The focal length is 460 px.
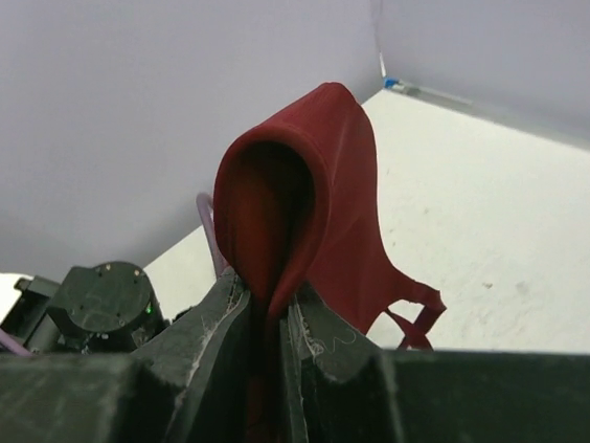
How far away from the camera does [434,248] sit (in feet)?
2.096

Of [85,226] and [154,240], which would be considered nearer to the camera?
[85,226]

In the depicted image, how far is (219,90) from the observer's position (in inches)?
30.85

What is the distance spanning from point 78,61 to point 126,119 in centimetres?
11.0

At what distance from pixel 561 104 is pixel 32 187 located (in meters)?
0.821

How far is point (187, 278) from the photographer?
74.1 cm

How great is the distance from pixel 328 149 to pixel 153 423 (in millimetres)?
81

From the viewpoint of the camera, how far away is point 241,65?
78.8cm

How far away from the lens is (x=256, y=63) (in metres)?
0.806

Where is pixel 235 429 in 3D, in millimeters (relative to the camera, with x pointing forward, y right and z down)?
(97, -13, 45)

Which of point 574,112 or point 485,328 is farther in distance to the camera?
point 574,112

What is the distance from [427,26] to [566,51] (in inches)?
9.78

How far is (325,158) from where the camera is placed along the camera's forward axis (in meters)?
0.107

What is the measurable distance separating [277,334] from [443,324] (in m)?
0.495

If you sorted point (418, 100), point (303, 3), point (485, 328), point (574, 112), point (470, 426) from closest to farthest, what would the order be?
point (470, 426), point (485, 328), point (574, 112), point (303, 3), point (418, 100)

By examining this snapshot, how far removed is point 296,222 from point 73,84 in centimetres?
64.4

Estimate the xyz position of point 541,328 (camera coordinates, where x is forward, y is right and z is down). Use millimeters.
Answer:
(519, 276, 120)

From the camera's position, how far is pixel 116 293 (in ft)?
0.980

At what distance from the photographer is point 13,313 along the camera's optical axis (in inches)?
13.86

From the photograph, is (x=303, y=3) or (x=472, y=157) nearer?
(x=472, y=157)

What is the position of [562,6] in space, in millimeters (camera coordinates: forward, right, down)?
(622, 359, -289)

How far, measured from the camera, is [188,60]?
72.8 centimetres

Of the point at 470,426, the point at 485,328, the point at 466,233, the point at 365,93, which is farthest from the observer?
the point at 365,93
